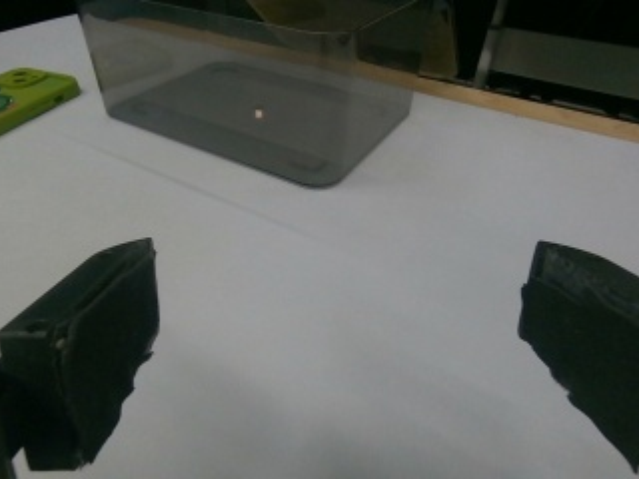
[request] distance from camera to the surface at (16,214)? Round it. Don't use digits.
[reply] Ten inches
[request] distance from camera to the surface at (166,340)? Round it. Don't use digits.
[reply] Eight inches
[request] distance from camera to the surface at (454,354)? Round it. Don't use digits.
[reply] Eight inches
[request] distance from camera to the surface at (254,188)? Round it. Don't use digits.
[reply] Eleven inches
[request] distance from camera to the surface at (304,268)? Round it. Don't use digits.
[reply] Nine inches
[request] distance from camera to the surface at (68,158)? Round it. Don't use digits.
[reply] Twelve inches
[request] What depth does the camera see the surface at (10,158) at? Round it. Don't use digits.
[reply] Twelve inches
[request] Distance between the surface at (254,188) and the surface at (68,158) please
Round it. Don't use digits.
[reply] Six inches
